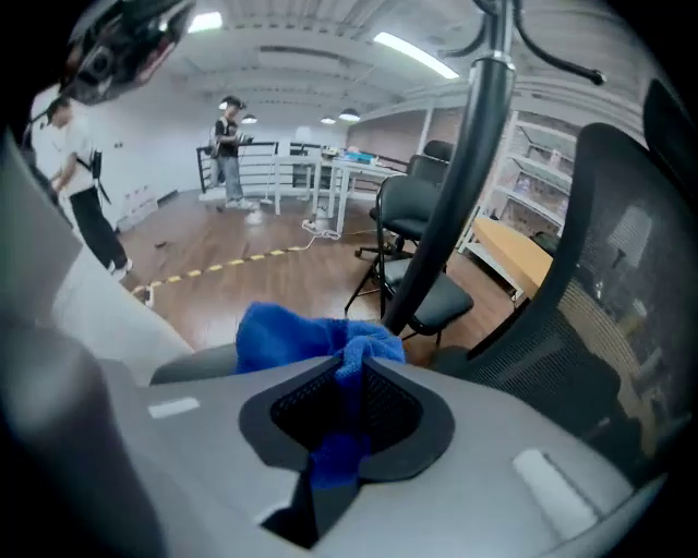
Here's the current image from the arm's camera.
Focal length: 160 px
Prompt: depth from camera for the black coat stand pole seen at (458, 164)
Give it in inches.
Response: 5.6 in

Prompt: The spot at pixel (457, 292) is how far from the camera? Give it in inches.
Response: 25.9 in

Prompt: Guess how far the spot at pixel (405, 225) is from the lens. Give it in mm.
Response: 1002 mm

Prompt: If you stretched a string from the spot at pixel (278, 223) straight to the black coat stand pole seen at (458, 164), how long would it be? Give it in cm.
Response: 194.0 cm

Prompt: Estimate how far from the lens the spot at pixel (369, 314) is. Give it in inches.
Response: 39.9 in

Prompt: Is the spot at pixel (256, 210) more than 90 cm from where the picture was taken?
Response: yes

